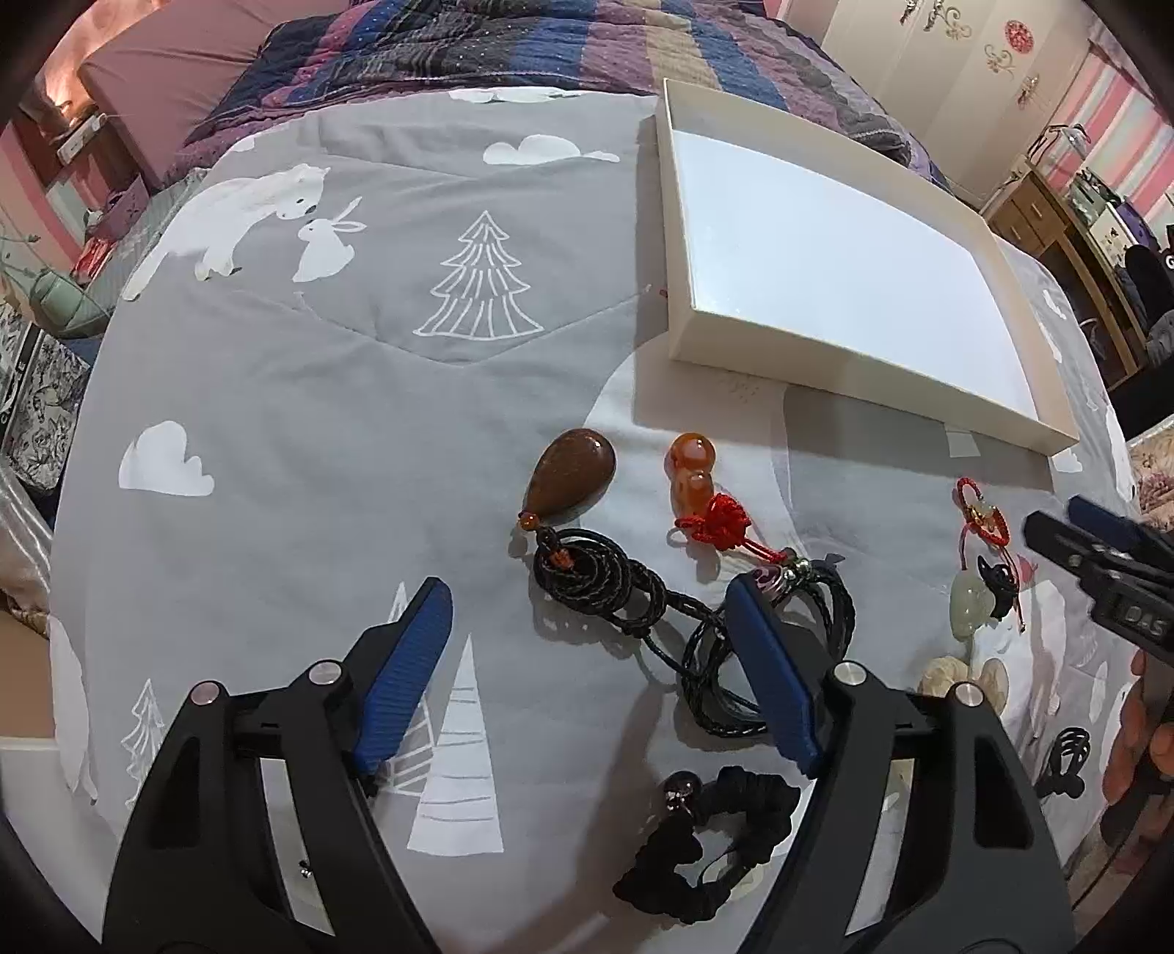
Express, in the camera's frame, the shift needed to bring the dark brown pendant at (577, 465) to the location of the shallow white box at (821, 266): left/right, up/down, forward/back. I need it in mm. A rough figure will do.
Answer:
Right: 139 mm, up: 115 mm, forward: 62 mm.
Is the dark brown pendant over 50 mm across?
Answer:
Nope.
